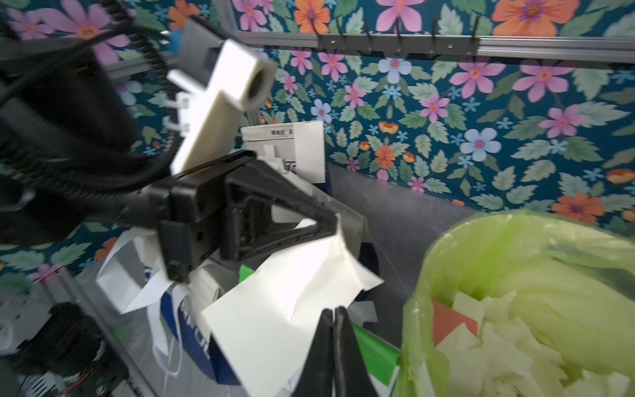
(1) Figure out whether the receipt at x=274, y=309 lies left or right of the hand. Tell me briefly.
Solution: The receipt at x=274, y=309? left.
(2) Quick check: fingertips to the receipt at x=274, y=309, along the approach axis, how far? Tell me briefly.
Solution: About 4.1 centimetres, forward only.
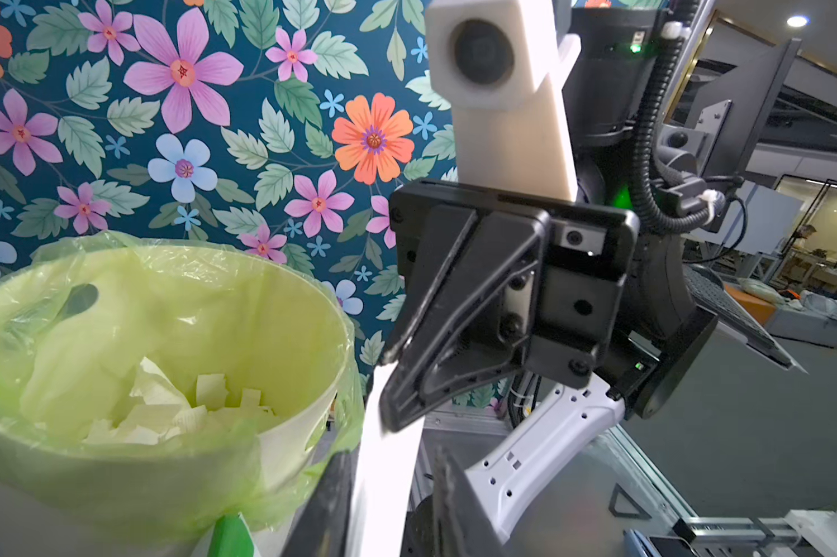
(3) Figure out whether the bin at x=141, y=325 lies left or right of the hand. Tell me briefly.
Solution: The bin at x=141, y=325? left.
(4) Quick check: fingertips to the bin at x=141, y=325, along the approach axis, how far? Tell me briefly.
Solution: About 25.6 centimetres, forward only.
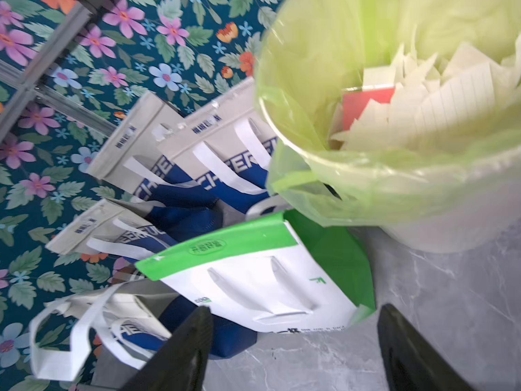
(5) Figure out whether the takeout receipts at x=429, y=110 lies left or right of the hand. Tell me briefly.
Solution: The takeout receipts at x=429, y=110? right.
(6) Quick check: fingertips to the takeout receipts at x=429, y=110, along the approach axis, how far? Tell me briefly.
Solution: About 19.5 centimetres, forward only.
